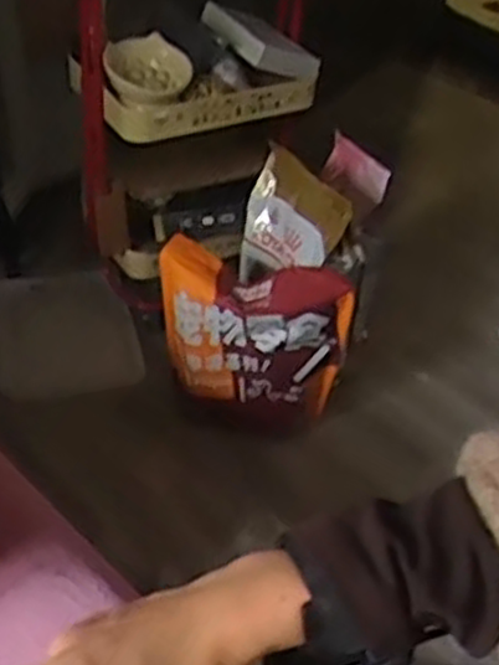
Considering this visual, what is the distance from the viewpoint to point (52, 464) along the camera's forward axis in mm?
1489

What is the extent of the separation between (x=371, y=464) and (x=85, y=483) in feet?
1.61

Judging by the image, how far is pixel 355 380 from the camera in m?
1.65

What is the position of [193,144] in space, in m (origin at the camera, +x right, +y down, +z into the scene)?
(-0.102, -0.333, 1.636)

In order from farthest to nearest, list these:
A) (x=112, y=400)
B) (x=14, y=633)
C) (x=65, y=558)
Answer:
(x=112, y=400)
(x=65, y=558)
(x=14, y=633)

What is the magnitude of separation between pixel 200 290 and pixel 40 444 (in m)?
0.39

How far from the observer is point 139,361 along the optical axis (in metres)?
1.67

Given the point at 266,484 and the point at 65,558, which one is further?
the point at 266,484

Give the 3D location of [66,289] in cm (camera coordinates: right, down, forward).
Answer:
(-37.4, -8.6, 183.2)

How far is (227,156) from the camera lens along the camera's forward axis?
167.6 centimetres

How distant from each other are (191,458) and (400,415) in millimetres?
405

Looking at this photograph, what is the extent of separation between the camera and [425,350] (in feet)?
6.22

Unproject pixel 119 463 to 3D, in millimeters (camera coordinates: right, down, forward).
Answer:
(-218, 221, 1495)

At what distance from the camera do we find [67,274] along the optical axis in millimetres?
1879

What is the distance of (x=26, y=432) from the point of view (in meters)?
1.56

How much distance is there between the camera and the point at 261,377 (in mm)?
1496

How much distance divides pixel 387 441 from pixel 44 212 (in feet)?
2.97

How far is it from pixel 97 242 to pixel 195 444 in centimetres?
48.6

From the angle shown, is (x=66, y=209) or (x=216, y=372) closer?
(x=216, y=372)

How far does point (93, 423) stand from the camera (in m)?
1.57

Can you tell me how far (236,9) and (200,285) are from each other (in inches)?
22.53

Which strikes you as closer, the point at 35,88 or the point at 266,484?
the point at 266,484

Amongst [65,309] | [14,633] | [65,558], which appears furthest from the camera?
[65,309]
